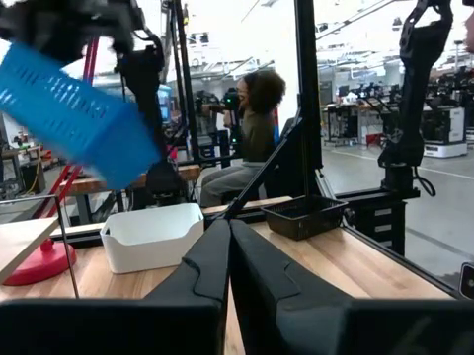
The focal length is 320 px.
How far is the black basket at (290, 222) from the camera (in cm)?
68.0
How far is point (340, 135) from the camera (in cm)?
525.5
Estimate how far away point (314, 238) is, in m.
0.653
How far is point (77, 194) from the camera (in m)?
1.718
